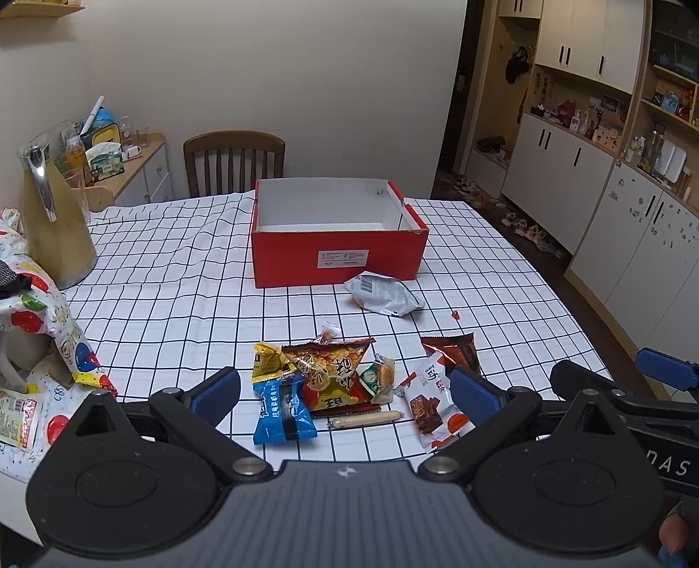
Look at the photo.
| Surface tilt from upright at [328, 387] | 28° |
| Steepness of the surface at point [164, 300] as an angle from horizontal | 0° |
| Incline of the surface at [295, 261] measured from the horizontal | 87° |
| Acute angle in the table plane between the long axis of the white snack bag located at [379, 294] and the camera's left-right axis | 12° |
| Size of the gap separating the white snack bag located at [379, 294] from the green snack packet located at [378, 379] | 0.105 m |
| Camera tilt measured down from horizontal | 40° |
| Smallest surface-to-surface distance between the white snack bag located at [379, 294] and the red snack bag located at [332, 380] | 0.130 m |
